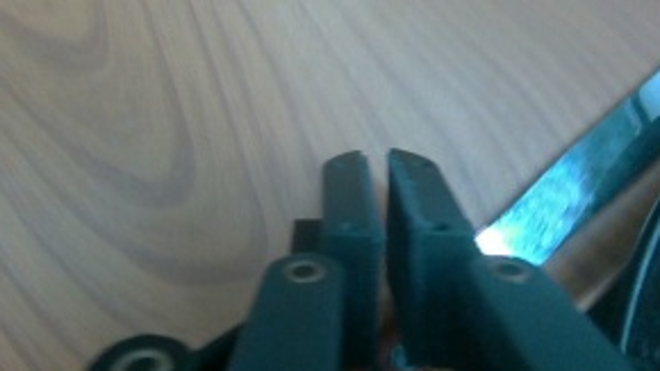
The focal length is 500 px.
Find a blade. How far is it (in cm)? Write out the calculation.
Position in the image: (608, 158)
Opposite edges: (599, 124), (641, 169)
Span in pixels = √((641 − 599)² + (169 − 124)²) = 62 px
Actual span ≈ 1.4 cm
Depth = focal length × actual span / span in pixels = 500 × 1.4 / 62 = 11.3 cm
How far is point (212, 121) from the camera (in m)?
0.13
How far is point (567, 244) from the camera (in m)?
0.12
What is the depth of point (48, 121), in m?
0.14
